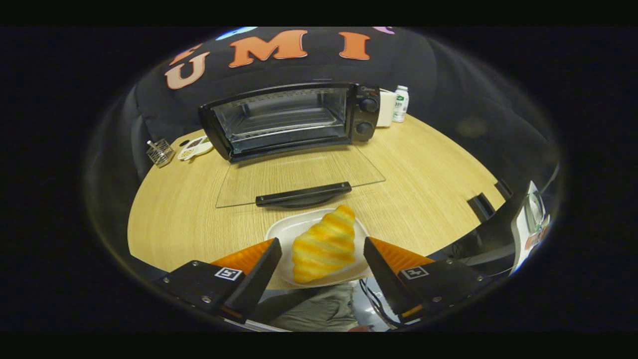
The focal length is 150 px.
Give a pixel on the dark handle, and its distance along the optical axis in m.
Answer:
(304,194), 0.243 m

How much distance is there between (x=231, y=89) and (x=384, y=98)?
33.71 inches

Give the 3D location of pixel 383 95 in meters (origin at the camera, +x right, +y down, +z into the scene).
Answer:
(0.260, -0.291, 0.326)

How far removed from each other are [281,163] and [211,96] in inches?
32.93

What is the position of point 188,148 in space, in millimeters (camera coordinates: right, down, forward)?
(-506, -162, 439)

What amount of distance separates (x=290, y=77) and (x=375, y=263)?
92.5 cm

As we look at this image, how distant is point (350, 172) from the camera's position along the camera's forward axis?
12.29 inches

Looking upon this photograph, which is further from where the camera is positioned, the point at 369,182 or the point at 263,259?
the point at 369,182

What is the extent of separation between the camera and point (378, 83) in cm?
64.9

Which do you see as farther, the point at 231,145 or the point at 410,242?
the point at 231,145

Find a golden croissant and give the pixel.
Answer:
[325,244]

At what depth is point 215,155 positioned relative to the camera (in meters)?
0.39

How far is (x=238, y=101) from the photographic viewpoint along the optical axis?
233 mm

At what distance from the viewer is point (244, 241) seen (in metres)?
0.22

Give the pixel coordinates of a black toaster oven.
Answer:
(294,122)

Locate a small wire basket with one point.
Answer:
(160, 152)

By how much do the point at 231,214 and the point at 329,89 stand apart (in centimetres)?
33.0

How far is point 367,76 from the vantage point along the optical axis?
0.62 metres

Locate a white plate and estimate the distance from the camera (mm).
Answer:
(286, 232), 223 mm

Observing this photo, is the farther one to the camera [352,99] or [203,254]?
[352,99]

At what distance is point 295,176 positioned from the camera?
31.6cm

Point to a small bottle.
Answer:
[400, 103]

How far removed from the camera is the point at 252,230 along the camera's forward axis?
0.766 feet
